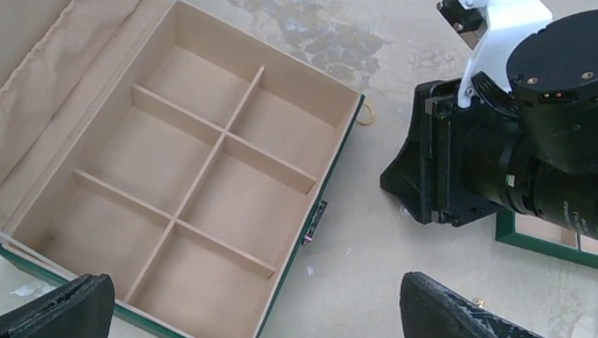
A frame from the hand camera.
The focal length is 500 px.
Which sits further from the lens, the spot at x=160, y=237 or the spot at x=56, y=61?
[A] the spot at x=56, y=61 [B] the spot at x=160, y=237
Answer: [B] the spot at x=160, y=237
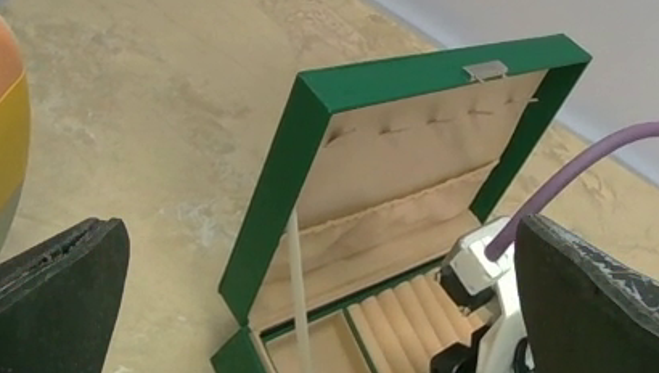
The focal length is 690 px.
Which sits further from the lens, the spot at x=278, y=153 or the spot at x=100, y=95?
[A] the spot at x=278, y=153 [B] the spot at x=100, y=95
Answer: [B] the spot at x=100, y=95
